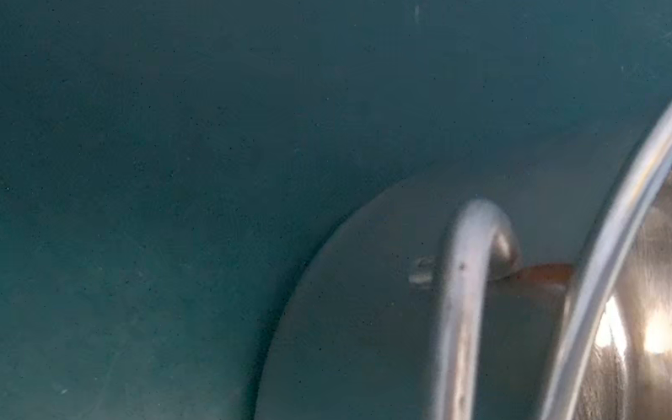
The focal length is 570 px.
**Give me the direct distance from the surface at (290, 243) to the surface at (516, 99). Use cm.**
14.4 cm

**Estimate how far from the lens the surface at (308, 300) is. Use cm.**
21.5 cm

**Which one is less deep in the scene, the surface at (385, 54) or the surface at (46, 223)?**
The surface at (46, 223)

